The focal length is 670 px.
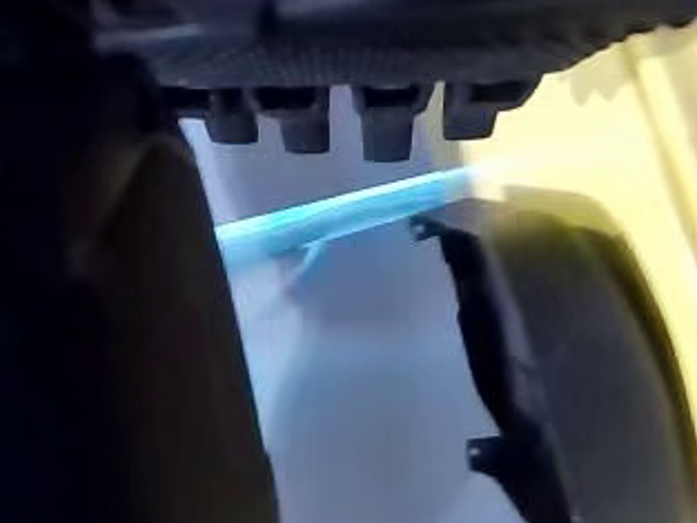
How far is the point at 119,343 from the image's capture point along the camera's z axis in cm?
5.4

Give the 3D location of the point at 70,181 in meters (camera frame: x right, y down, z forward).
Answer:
(-0.021, -0.006, 0.048)

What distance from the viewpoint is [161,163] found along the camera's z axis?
0.192 ft

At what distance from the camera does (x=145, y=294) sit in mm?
56

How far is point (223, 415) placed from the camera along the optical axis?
69mm

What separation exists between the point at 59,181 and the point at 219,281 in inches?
1.01

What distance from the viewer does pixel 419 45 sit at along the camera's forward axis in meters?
0.069

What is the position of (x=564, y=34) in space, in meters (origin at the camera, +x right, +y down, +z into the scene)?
(0.022, -0.023, 0.069)

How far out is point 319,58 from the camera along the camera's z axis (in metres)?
0.072

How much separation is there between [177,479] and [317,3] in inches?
1.76

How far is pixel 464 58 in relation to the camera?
7.5 centimetres

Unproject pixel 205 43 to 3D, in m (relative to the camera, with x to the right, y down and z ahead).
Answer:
(-0.014, -0.022, 0.065)

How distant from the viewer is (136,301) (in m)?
0.055

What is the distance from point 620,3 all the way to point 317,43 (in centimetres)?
2.9

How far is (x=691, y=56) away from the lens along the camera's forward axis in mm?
164
